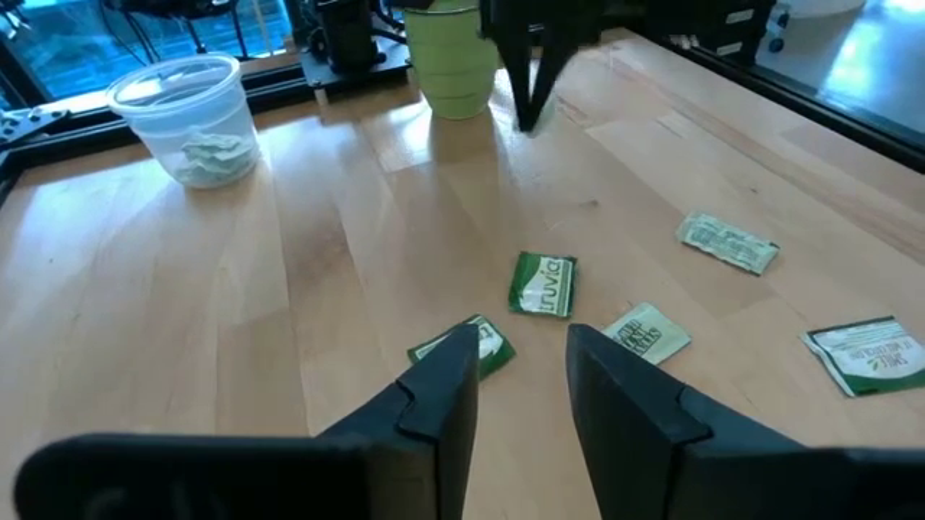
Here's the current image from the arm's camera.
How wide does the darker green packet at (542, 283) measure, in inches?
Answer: 1.6
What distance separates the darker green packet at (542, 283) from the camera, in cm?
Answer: 30.6
